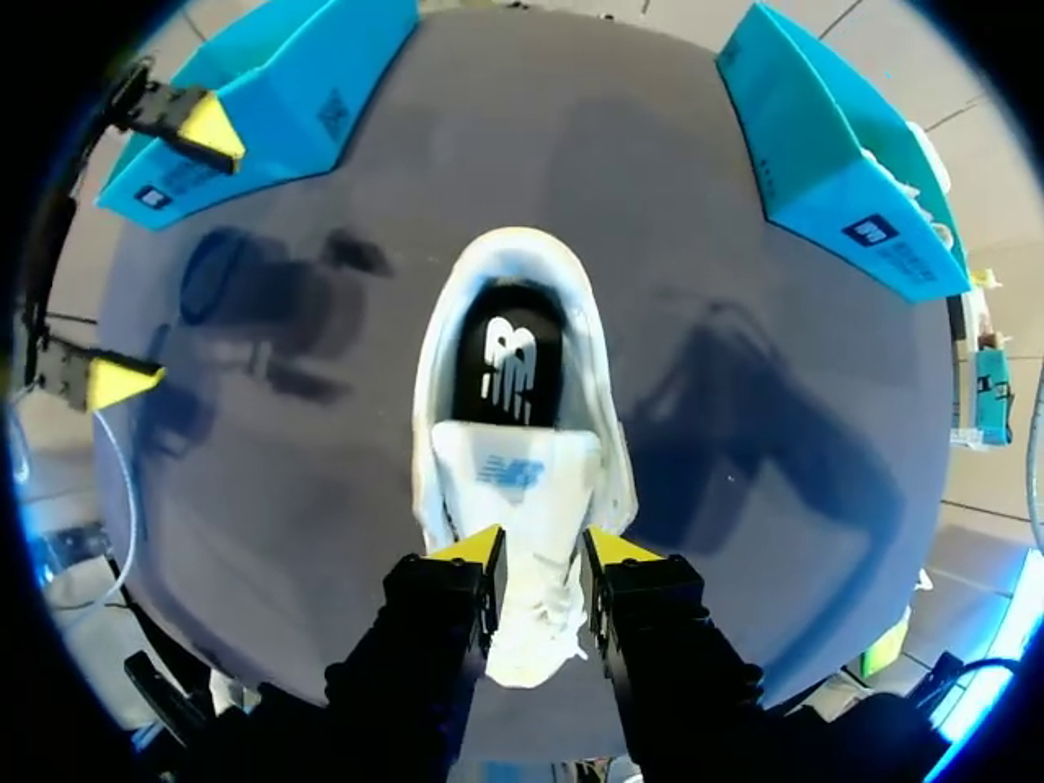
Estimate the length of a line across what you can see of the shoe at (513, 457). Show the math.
Physical size ≈ 8.9 cm
Opposite edges: (413, 479), (623, 435)
Apparent size = √((623 − 413)² + (479 − 435)²) = 215 px
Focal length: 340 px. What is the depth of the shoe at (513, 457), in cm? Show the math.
Depth = focal length × physical size ÷ apparent size = 340 × 8.9 ÷ 215 = 14.1 cm
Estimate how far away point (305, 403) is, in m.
0.217
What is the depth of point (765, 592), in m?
0.261
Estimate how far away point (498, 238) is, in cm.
11.6
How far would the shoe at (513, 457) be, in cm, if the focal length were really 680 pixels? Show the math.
Depth = focal length × physical size ÷ apparent size = 680 × 8.9 ÷ 215 = 28.1 cm
